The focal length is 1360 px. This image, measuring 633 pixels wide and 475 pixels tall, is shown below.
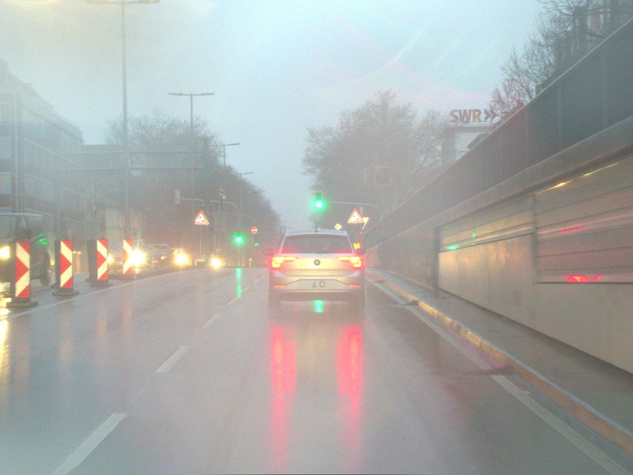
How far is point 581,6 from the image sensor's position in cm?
3988

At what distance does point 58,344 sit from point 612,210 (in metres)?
14.3

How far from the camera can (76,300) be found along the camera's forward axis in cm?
2907

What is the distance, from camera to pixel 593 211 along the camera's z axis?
13327 mm

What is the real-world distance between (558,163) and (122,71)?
568 inches

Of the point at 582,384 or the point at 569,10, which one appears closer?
the point at 582,384

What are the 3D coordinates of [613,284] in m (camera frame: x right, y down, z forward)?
(2.76, 0.43, 12.62)

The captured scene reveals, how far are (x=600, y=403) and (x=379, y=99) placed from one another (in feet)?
205

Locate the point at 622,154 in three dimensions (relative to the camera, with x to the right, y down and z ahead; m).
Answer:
(2.59, -0.69, 11.48)

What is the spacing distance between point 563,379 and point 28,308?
995 centimetres

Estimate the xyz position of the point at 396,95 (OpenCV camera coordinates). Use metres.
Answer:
(4.28, -7.53, 72.43)

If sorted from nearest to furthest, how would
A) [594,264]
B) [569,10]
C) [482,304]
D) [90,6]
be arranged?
[594,264] → [482,304] → [90,6] → [569,10]

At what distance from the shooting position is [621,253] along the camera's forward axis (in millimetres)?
12257

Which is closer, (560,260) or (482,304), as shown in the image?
(560,260)

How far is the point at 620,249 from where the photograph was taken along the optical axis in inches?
477

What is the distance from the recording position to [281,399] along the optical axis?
22711mm

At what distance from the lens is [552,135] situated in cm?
1707

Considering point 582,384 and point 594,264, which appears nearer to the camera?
point 582,384

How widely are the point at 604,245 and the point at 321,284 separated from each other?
1009 centimetres

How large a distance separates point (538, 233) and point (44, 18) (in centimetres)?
1143

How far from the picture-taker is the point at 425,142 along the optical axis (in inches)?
2863

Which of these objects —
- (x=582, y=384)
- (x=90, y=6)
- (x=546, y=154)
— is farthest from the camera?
(x=90, y=6)

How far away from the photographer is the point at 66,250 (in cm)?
2913
